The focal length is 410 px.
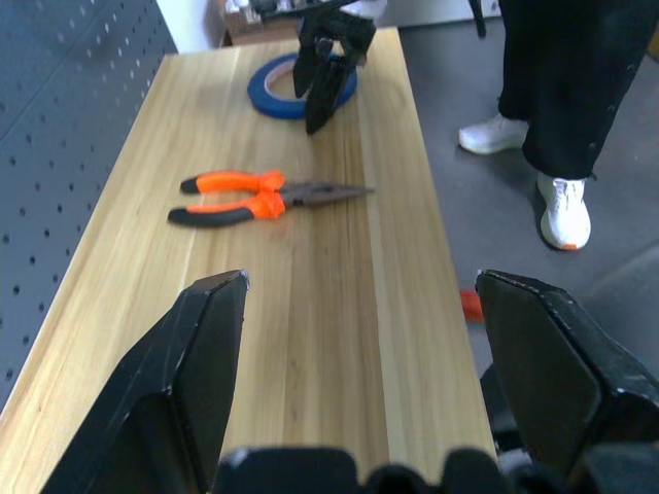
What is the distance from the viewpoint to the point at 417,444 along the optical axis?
0.220 metres

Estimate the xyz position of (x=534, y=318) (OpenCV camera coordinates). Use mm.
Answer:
(40, 13, 78)

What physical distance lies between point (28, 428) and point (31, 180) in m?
0.173

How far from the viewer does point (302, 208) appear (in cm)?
32.8

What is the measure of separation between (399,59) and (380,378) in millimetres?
347

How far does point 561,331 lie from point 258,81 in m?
0.426

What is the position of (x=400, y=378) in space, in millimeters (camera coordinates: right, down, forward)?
(42, 76, 241)

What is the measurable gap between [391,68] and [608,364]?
420 millimetres

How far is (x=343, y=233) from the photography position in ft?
1.011

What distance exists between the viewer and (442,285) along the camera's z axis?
0.892 ft

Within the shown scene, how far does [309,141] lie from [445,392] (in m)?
0.246

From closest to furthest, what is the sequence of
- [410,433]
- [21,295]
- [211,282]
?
[211,282] < [410,433] < [21,295]

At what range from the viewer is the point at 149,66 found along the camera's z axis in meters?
0.477

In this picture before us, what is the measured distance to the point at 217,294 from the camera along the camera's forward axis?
8.2 cm

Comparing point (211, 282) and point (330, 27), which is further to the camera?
point (330, 27)

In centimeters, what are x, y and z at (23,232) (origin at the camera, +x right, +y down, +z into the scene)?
(-21.9, -1.3, 28.8)

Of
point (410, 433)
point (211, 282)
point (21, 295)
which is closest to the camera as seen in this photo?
point (211, 282)

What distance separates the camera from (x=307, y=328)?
0.268 meters

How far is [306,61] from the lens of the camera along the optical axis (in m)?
0.369

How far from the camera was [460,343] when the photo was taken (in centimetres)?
24.8

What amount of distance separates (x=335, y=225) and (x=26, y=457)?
247mm

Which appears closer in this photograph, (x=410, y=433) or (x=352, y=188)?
(x=410, y=433)
